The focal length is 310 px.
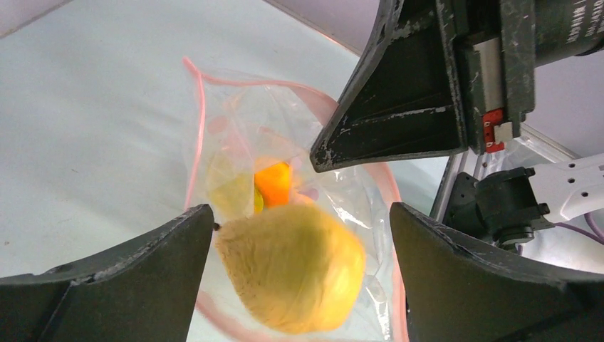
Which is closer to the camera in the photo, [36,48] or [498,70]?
[498,70]

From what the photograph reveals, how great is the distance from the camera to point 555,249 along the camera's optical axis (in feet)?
1.730

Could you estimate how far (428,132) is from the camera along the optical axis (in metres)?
0.151

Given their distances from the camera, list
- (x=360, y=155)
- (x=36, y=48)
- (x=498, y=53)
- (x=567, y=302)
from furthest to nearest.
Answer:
(x=36, y=48), (x=360, y=155), (x=498, y=53), (x=567, y=302)

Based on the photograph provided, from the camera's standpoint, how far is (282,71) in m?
0.558

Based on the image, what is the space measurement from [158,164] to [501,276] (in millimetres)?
444

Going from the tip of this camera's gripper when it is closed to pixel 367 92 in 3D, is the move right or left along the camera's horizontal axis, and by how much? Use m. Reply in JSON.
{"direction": "right", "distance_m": 0.032}

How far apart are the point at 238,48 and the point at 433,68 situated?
0.495 m

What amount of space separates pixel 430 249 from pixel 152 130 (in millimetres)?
448

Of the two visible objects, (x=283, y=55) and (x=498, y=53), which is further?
(x=283, y=55)

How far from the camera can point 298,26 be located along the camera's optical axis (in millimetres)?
620

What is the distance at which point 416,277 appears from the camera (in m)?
0.115

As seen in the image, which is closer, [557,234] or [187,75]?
[187,75]

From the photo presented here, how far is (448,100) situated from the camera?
0.136 meters

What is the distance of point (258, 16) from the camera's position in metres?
0.608

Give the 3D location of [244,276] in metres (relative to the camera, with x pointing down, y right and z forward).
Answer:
(0.053, -0.030, 0.154)

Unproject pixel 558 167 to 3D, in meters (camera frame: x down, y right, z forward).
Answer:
(-0.004, 0.293, 0.351)

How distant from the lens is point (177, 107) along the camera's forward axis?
0.478 meters

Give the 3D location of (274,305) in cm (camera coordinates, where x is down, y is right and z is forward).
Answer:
(6.5, -1.4, 14.8)

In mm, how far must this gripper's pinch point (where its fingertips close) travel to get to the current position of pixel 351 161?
43

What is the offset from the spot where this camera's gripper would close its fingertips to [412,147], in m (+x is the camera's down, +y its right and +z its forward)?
(-0.031, 0.057, 0.008)

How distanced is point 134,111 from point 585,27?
0.500 meters

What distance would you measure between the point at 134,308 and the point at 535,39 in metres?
0.164

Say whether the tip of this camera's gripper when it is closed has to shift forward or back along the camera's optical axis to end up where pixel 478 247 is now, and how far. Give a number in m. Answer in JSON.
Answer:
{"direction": "back", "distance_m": 0.061}

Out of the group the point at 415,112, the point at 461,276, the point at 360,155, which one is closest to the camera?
the point at 461,276

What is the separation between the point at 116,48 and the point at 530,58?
0.575 meters

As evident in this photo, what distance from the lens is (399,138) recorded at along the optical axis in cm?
15.8
